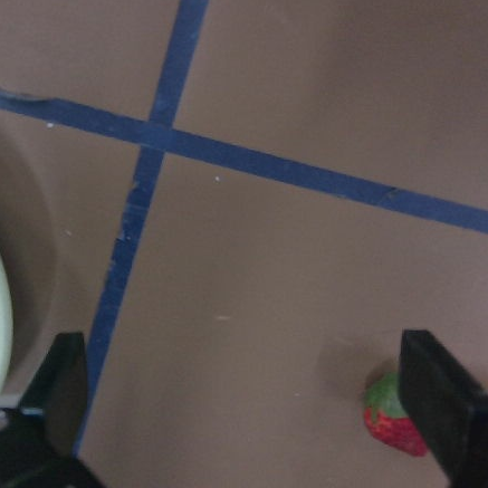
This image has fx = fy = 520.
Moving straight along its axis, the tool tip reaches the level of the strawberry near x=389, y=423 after 6.0 centimeters.
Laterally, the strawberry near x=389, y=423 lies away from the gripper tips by 6.9 centimeters to the right.
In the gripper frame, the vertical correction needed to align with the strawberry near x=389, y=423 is 6.5 centimeters down.
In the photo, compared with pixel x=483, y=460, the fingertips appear higher.
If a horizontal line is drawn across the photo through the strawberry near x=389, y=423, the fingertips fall above it.
